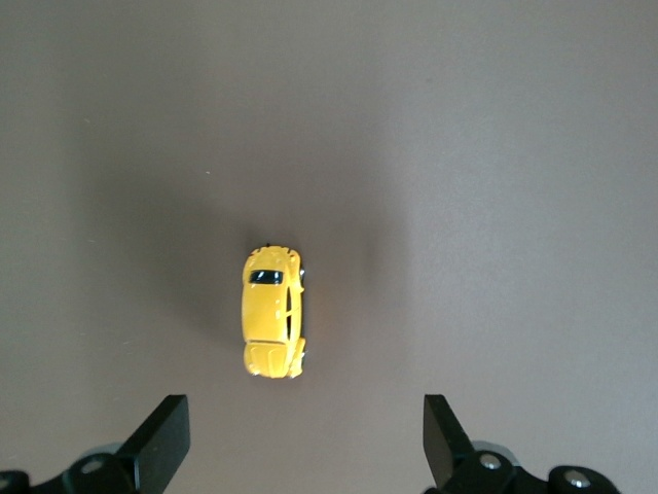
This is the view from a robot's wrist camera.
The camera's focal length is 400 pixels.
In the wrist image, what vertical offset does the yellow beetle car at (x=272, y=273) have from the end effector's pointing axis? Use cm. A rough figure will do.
up by 3 centimetres
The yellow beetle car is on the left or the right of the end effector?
left
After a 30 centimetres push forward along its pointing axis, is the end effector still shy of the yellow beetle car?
no
